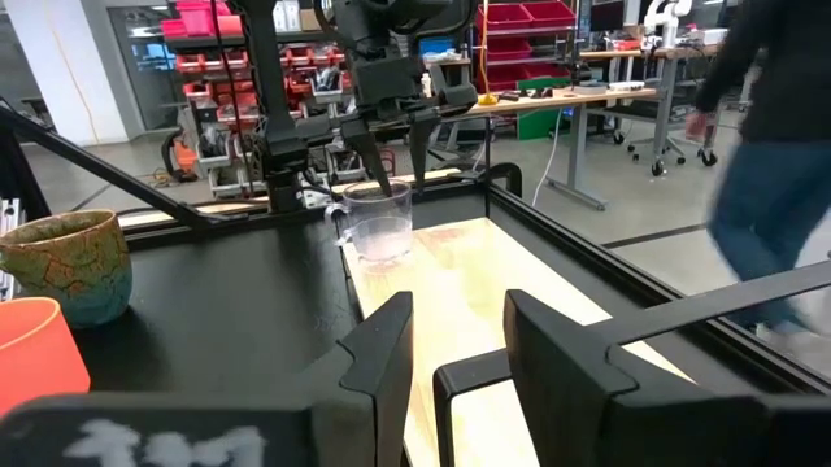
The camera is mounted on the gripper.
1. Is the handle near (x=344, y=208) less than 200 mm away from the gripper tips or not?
no
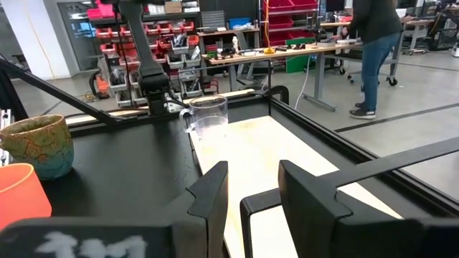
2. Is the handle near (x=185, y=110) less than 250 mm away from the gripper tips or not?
no
